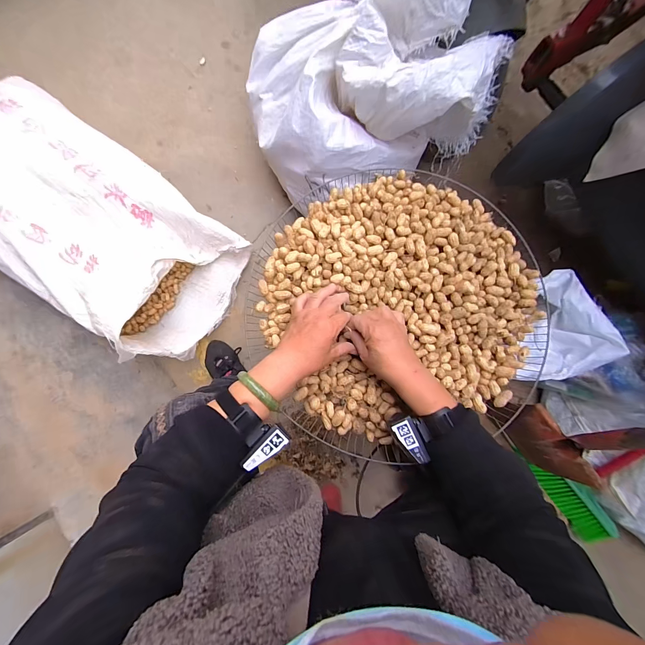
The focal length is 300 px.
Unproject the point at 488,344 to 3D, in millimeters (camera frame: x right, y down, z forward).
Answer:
(279, 37, 502)

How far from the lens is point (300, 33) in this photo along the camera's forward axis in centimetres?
65.3

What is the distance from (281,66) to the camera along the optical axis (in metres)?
0.688

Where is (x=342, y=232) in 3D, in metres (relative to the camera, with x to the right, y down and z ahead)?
(0.034, -0.153, 0.510)

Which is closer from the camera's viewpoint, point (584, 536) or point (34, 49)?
point (584, 536)

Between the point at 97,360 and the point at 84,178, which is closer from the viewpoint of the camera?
the point at 84,178

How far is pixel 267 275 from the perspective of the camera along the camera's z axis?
505 millimetres

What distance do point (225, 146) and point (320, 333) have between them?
33.83 inches

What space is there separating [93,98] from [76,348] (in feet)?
2.634

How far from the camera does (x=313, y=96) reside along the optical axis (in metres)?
0.601

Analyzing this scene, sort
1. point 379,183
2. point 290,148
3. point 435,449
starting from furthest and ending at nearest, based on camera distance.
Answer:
point 290,148
point 379,183
point 435,449

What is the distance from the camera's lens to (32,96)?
78.1 cm

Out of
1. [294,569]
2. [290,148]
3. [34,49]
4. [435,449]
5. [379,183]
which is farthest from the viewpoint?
[34,49]

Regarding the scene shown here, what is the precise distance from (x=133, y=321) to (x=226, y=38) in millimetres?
972

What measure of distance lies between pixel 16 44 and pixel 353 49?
3.867 ft

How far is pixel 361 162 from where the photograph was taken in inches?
26.74

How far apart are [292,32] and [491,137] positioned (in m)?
0.743

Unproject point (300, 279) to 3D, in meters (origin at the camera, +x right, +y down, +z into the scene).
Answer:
(-0.037, -0.075, 0.518)

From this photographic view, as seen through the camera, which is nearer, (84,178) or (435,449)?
(435,449)

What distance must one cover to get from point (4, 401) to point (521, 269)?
1.329m

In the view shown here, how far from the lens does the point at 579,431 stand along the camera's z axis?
2.594ft

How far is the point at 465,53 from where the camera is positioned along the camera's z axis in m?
0.526

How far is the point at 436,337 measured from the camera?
0.502 metres
